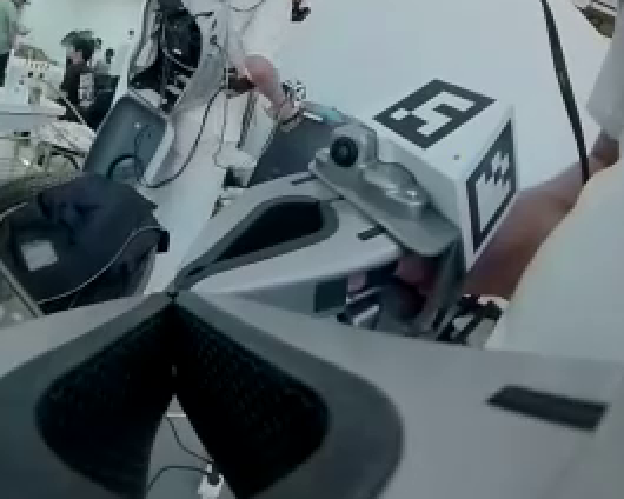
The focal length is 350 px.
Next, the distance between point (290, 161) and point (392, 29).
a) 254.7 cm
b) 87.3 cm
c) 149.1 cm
c
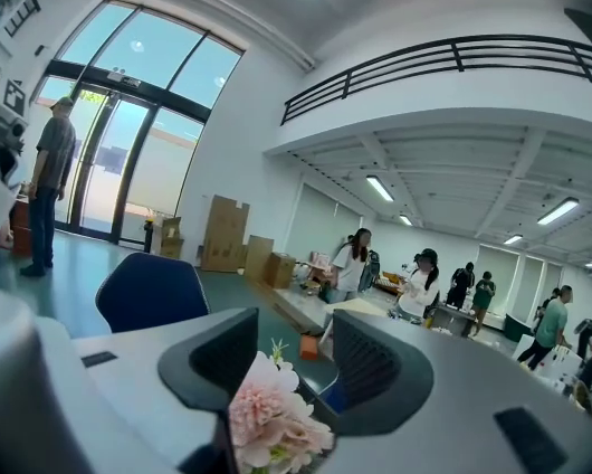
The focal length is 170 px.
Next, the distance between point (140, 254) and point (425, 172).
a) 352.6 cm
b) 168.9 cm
a
